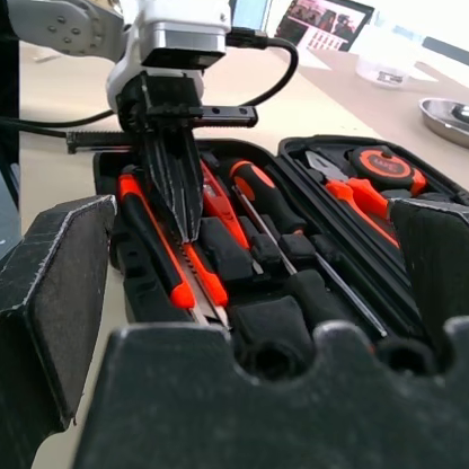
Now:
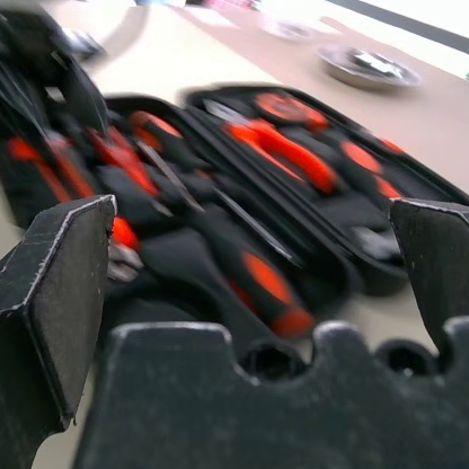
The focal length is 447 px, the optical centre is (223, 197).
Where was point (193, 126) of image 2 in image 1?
[292, 179]
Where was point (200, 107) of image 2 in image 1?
[300, 159]
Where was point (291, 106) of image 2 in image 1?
[392, 163]
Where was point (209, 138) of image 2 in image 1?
[307, 193]
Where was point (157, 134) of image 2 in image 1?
[257, 186]
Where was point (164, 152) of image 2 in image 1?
[263, 206]
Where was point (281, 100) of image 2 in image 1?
[380, 157]
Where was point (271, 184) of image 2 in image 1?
[371, 252]
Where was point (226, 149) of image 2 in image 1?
[324, 207]
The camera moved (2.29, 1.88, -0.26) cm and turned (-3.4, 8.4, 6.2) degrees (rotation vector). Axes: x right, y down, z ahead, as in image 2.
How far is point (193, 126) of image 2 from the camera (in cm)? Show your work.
Match in image 1: (292, 179)
Lens distortion: small
With the camera's turn undone = (292, 179) rotated by (3.4, -8.4, -6.2) degrees = (222, 149)
Parallax in x = 222 - 193 = 29 px
Pixels from centre = 222 - 223 = -1 px
Depth = (focal length × move right - pixels from centre × move ahead) / parallax = (447 × 2.29 - (-1) × (-0.26)) / 29 = (1023.63 - 0.26) / 29 = 1023.37 / 29 = 35.3 cm
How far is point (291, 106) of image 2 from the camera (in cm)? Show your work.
Match in image 1: (392, 163)
Lens distortion: small
With the camera's turn undone = (392, 163) rotated by (3.4, -8.4, -6.2) degrees = (316, 124)
Parallax in x = 316 - 291 = 25 px
Pixels from centre = 316 - 223 = 93 px
Depth = (focal length × move right - pixels from centre × move ahead) / parallax = (447 × 2.29 - 93 × (-0.26)) / 25 = (1023.63 - (-24.18)) / 25 = 1047.81 / 25 = 41.9 cm
